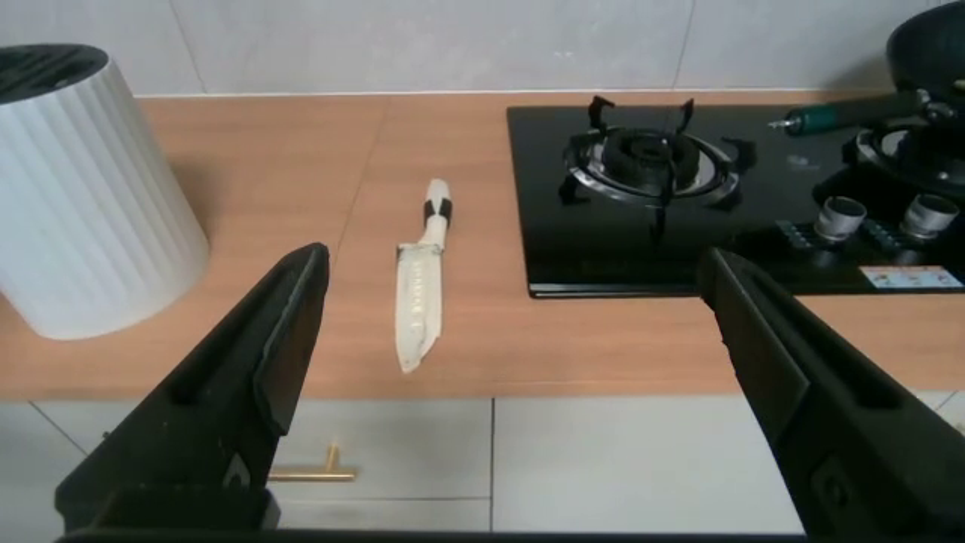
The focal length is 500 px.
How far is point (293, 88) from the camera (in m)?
0.816
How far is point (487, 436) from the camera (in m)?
0.461
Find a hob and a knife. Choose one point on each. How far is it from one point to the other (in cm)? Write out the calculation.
Hob: pixel (724, 196), depth ~ 56.9 cm
Knife: pixel (419, 294), depth ~ 44.1 cm
Offset in the image plane ~ 35.5 cm
Depth offset = 56.9 - 44.1 = 12.8 cm
Straight-line distance = sqrt(offset in the image plane**2 + depth offset**2) = sqrt(35.5**2 + 12.8**2) = 37.7 cm
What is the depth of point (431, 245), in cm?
48.7
